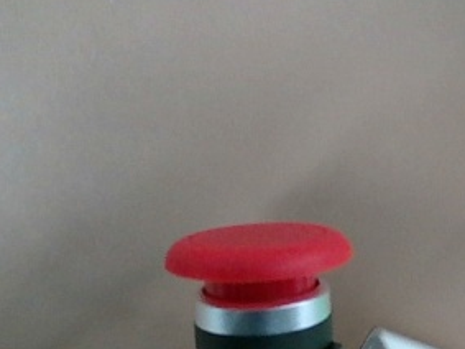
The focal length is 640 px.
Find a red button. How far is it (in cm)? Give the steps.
Location: (258, 255)
Endpoints: (168, 270), (347, 260)
Size in pixels = √((347 − 168)² + (270 − 260)²) = 179 px
Physical size ≈ 4.0 cm
Distance = focal length × physical size / size in pixels = 640 × 4.0 / 179 = 14.3 cm
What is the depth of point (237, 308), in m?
0.132
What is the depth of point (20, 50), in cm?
34.4
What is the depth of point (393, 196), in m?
0.407
